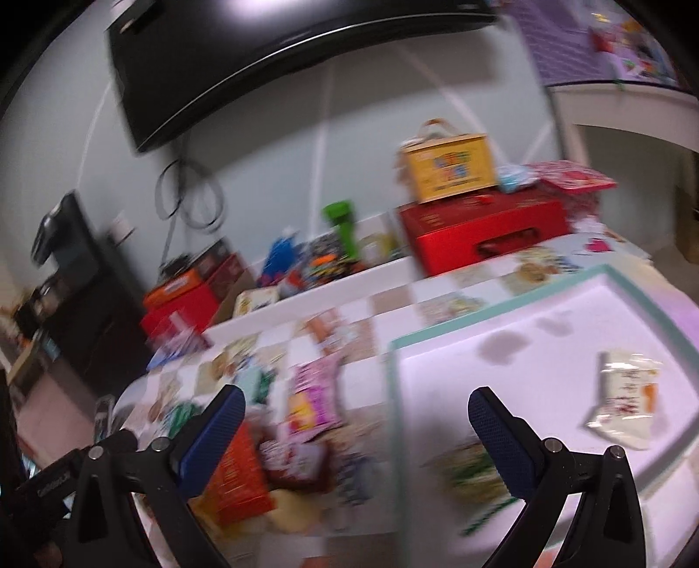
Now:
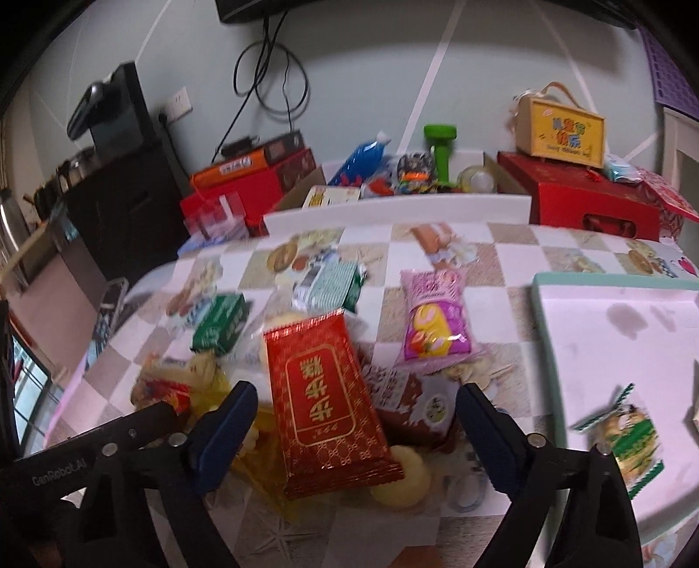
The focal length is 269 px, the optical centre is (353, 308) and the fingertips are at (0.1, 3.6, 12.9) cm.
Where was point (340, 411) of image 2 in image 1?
[240, 472]
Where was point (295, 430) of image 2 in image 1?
[220, 485]
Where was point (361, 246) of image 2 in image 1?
[270, 348]
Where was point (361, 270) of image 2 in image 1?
[266, 371]
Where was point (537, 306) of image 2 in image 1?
[394, 370]
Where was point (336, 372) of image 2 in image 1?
[239, 450]
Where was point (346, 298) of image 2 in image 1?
[255, 395]
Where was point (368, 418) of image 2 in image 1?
[253, 474]
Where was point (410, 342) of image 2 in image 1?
[290, 422]
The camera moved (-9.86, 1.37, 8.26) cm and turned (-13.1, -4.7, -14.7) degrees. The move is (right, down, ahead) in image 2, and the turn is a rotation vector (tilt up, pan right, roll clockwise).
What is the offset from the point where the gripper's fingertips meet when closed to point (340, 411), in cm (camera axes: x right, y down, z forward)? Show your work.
In image 1: (240, 472)
Lens distortion: too large to triangulate
Depth: about 13.0 cm
Right of the camera: about -0.7 cm
Down from the camera: about 5.2 cm
Offset = (right, down, depth) - fingertips = (-0.7, 5.2, 13.0) - (0.1, 3.6, 12.9) = (-0.8, 1.6, 0.1) cm
Would closing now pinch that exact spot? maybe
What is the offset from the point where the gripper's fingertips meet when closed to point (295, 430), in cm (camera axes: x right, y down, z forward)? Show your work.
In image 1: (220, 485)
Lens distortion: too large to triangulate
Depth: about 12.7 cm
Right of the camera: about -3.0 cm
Down from the camera: about 6.3 cm
Offset = (right, down, depth) - fingertips = (-3.0, 6.3, 12.7) - (0.1, 3.6, 12.9) = (-3.1, 2.7, -0.2) cm
Would closing now pinch that exact spot? no
